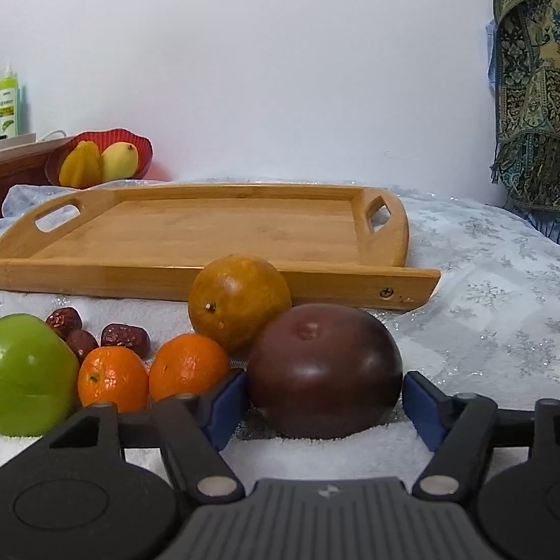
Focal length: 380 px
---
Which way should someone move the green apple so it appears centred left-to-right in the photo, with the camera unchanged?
right

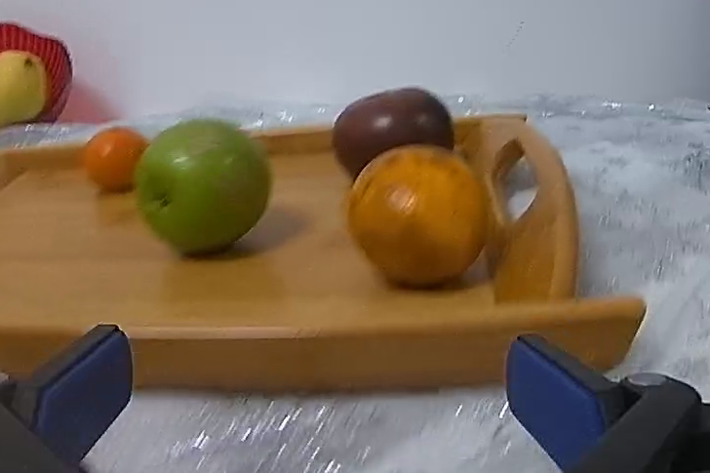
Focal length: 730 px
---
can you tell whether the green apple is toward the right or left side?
left

